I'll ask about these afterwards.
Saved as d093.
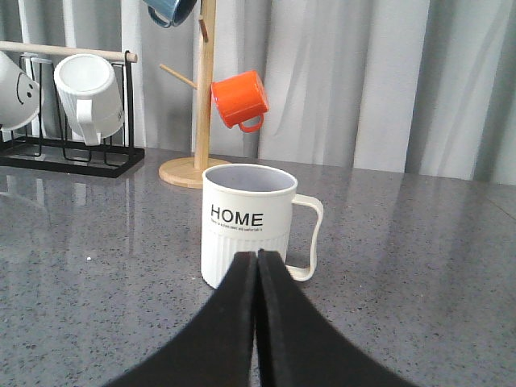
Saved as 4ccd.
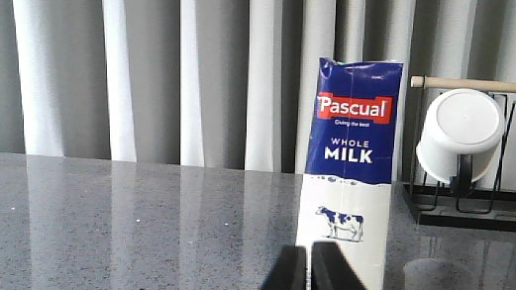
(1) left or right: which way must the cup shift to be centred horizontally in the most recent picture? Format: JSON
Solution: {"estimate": "left"}
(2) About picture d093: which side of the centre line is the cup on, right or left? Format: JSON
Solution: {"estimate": "left"}
